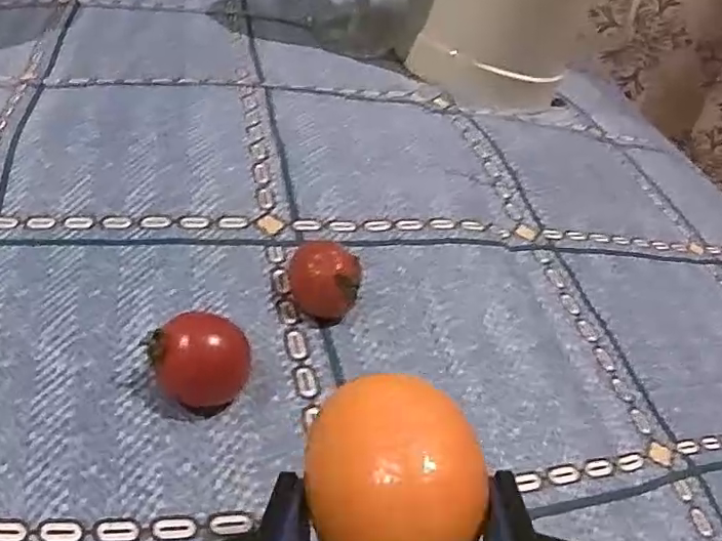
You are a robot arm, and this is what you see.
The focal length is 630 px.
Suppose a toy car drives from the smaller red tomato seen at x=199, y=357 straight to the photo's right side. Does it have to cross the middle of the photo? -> yes
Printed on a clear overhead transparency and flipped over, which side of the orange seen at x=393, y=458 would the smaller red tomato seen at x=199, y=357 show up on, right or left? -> right
